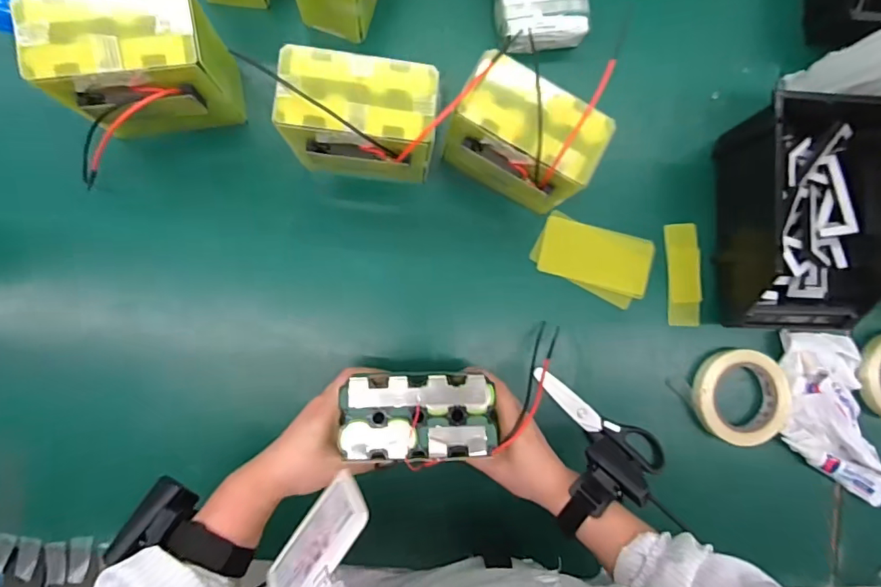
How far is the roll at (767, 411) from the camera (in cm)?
63.2
